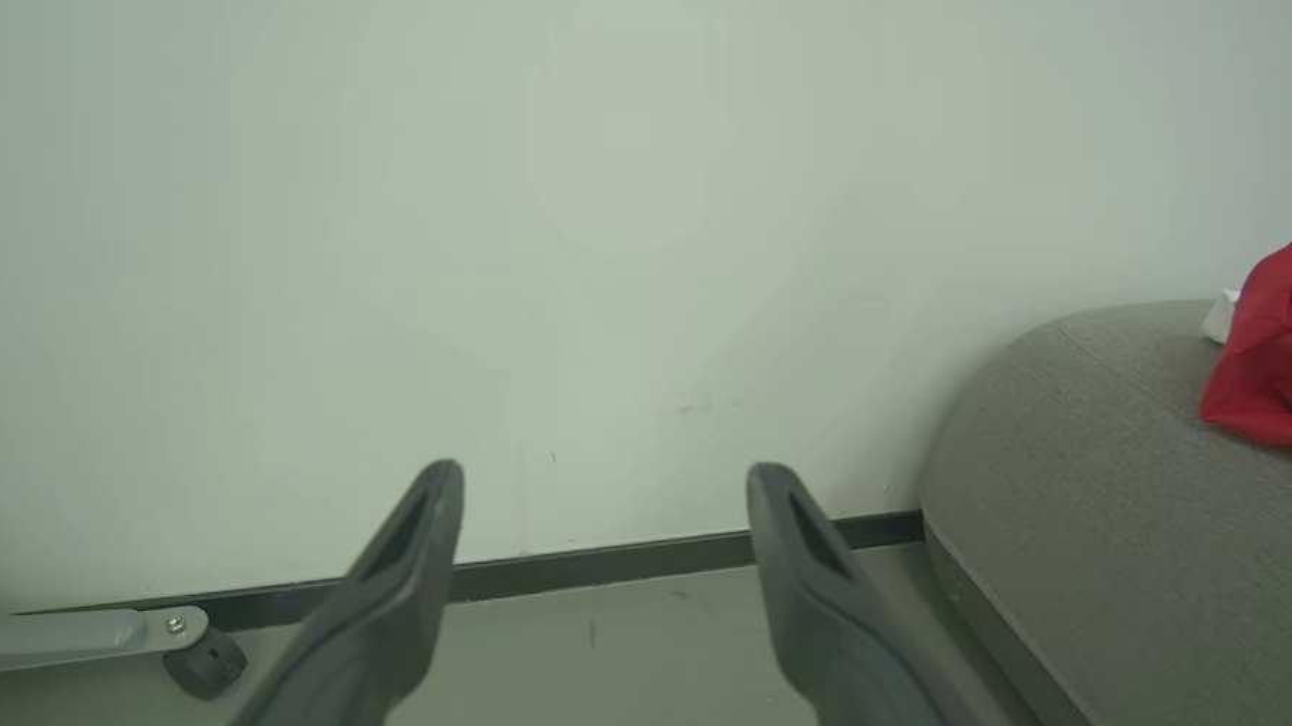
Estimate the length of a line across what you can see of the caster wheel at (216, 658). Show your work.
True size ≈ 5.6 cm
Endpoints: (178, 684), (237, 644)
Size in pixels = √((237 − 178)² + (684 − 644)²) = 71 px
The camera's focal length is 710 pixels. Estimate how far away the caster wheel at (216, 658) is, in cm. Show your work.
Distance = focal length × true size ÷ size in pixels = 710 × 5.6 ÷ 71 = 56.0 cm
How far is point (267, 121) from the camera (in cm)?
42.6
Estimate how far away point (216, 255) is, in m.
0.464
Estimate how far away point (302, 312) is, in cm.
50.2
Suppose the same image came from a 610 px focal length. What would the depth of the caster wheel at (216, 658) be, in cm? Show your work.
Distance = focal length × true size ÷ size in pixels = 610 × 5.6 ÷ 71 = 48.1 cm
